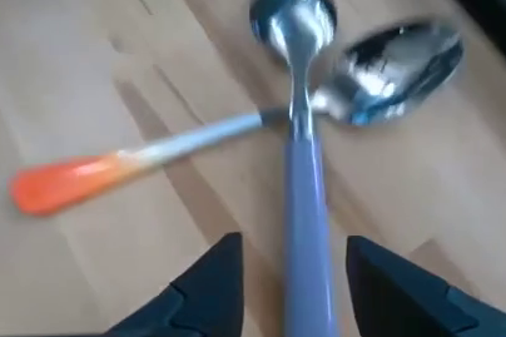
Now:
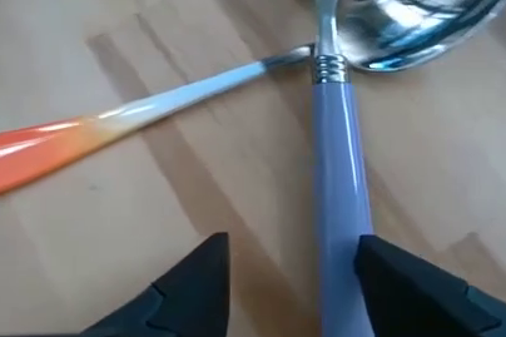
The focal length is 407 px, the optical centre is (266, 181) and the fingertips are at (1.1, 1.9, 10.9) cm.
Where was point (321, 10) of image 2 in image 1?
[295, 82]
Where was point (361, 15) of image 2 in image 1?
[337, 81]
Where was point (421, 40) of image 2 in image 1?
[387, 102]
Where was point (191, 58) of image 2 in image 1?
[202, 105]
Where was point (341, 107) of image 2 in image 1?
[309, 159]
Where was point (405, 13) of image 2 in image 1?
[371, 80]
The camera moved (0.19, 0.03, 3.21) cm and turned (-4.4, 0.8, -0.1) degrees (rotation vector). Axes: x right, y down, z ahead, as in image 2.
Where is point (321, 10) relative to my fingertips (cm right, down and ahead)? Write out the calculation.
Same point in image 1: (295, 82)
Lens distortion: small
With the camera's turn undone = (295, 82) rotated by (4.4, -0.8, 0.1) degrees = (290, 48)
Parallax in y = 48 - 10 = 38 px
Pixels from centre = 48 - 181 = -133 px
Depth = (focal length * move down - pixels from centre * move ahead) / parallax = (407 * 0.03 - (-133) * 3.21) / 38 = (12.21 - (-426.93)) / 38 = 439.14 / 38 = 11.6 cm
Right of the camera = (x - centre x) * depth / focal length = (321 - 266) * 11.6 / 407 = 1.6 cm
Down from the camera = (y - centre y) * depth / focal length = (10 - 181) * 11.6 / 407 = -4.9 cm
Offset = (right, down, depth) - fingertips = (1.6, -4.9, 11.6) - (1.1, 1.9, 10.9) = (0.5, -6.8, 0.7) cm
Is that point where the fingertips would close? no
